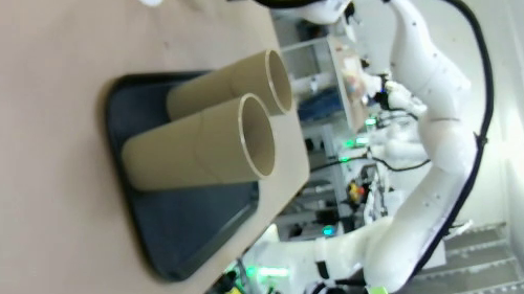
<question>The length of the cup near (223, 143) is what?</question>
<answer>Probably 0.167 m.</answer>
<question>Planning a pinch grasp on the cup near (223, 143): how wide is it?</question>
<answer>It's about 0.071 m across.</answer>
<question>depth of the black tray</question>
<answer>0.506 m.</answer>
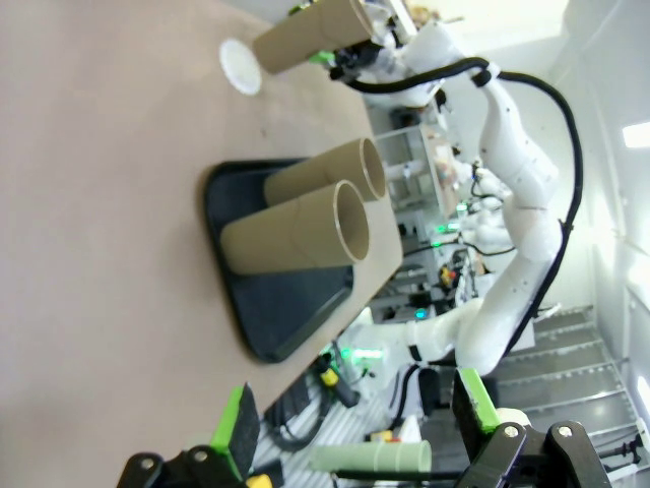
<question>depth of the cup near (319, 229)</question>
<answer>0.345 m.</answer>
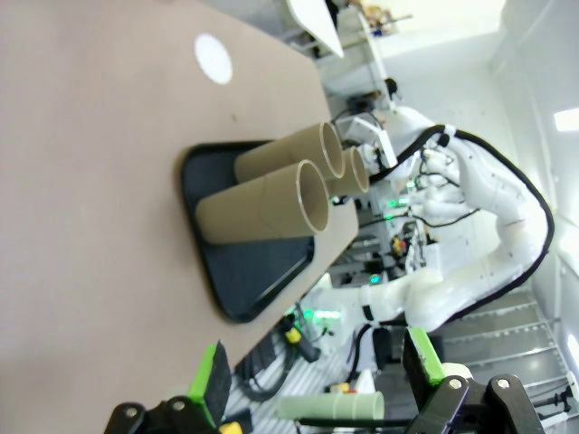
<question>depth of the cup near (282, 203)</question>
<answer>0.345 m.</answer>
